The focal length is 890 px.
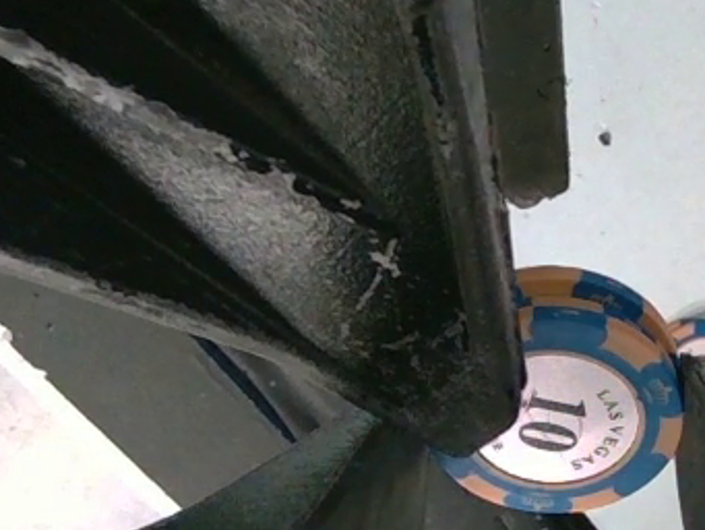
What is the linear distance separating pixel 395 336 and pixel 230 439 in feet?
0.947

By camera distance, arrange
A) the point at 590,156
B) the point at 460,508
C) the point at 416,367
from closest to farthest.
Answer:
the point at 416,367 < the point at 590,156 < the point at 460,508

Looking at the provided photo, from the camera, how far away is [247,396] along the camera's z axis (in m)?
0.368

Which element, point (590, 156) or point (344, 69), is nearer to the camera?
point (344, 69)

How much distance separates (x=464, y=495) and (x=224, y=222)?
310 millimetres

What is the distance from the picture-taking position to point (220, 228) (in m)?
0.098

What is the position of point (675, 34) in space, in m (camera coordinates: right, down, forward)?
(0.110, -0.080, 0.291)

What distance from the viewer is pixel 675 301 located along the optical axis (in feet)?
1.091

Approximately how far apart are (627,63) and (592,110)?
0.021 meters

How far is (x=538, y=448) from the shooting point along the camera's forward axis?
135mm

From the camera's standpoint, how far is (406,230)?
91 mm

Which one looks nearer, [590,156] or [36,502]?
[590,156]

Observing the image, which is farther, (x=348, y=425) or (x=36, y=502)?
(x=36, y=502)

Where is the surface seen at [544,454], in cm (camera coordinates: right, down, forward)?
(3.0, 2.9, 13.5)

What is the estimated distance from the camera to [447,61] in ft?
0.251

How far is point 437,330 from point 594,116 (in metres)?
0.230

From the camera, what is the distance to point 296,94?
8.5cm

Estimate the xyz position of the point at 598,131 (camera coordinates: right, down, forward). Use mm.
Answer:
(88, -48, 309)

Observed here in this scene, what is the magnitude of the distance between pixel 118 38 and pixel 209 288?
2.9 centimetres

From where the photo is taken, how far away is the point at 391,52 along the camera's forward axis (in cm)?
7.9

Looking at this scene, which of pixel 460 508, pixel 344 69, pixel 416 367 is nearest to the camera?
pixel 344 69

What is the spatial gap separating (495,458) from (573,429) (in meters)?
0.014

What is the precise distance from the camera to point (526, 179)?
0.501 ft
